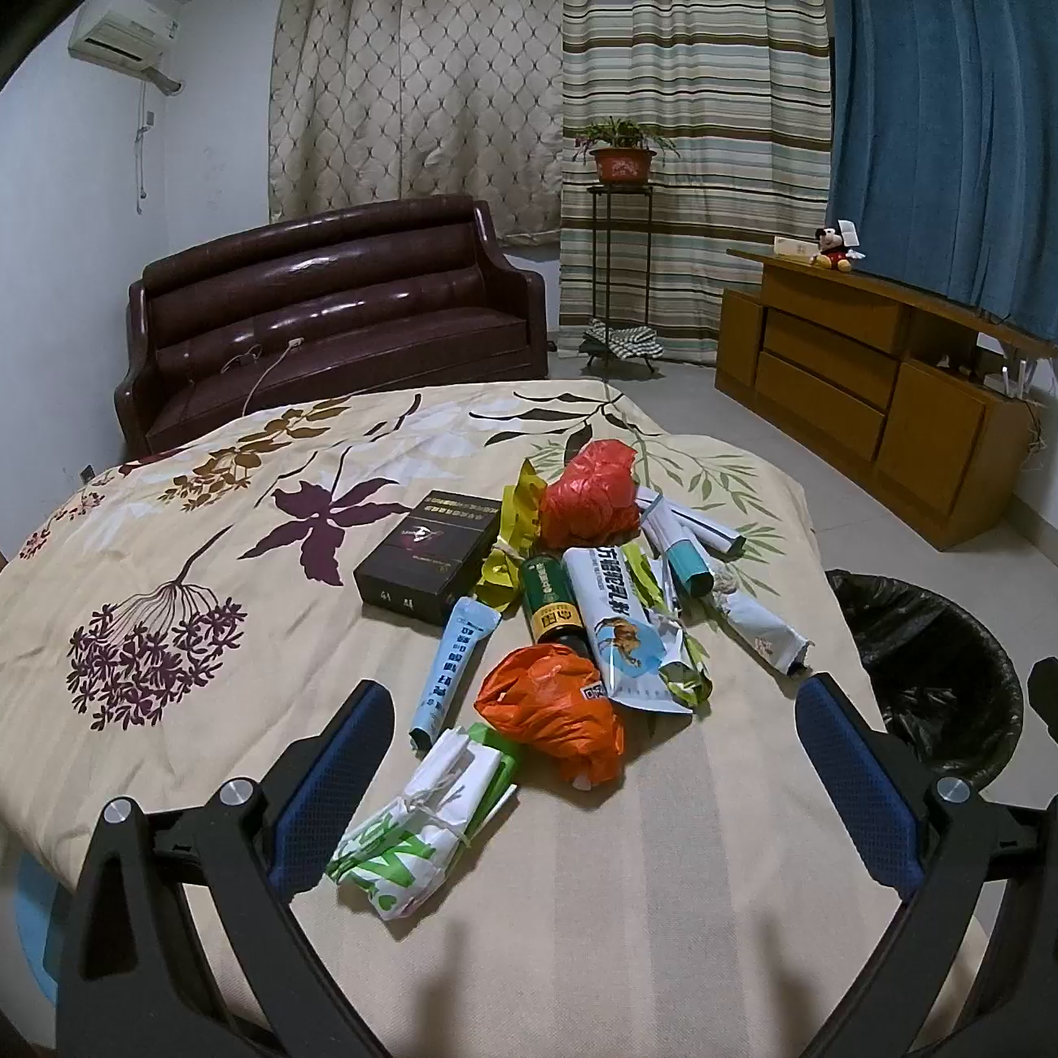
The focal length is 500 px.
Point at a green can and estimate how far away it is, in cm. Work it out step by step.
Location: (550, 603)
Edge pixels: (527, 618), (576, 603)
Size in pixels = sqrt((576 - 527)^2 + (618 - 603)^2) = 51 px
True size: about 2.5 cm
Distance = focal length * true size / size in pixels = 500 * 2.5 / 51 = 24.5 cm
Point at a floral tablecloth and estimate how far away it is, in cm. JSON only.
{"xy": [180, 570], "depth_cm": 26.7}
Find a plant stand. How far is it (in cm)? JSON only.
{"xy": [604, 242], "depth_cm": 214.3}
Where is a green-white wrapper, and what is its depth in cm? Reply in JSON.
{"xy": [424, 823], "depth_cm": 14.5}
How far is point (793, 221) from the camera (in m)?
1.899
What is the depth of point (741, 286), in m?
2.174
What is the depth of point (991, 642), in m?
0.348
